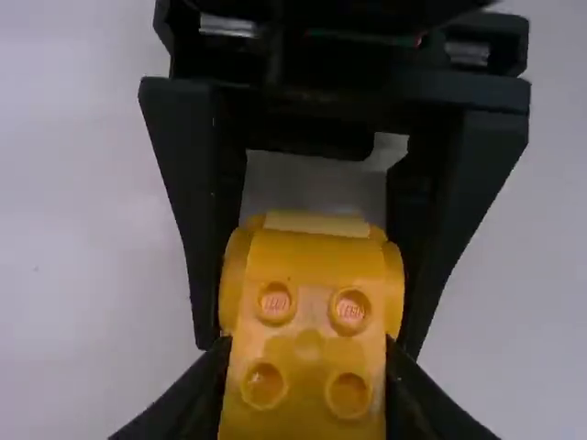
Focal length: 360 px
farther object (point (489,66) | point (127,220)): point (127,220)
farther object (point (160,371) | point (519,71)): point (160,371)
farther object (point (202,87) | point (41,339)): point (41,339)
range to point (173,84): 8.6cm
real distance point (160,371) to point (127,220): 6.2cm
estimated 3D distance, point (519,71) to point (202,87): 8.5cm
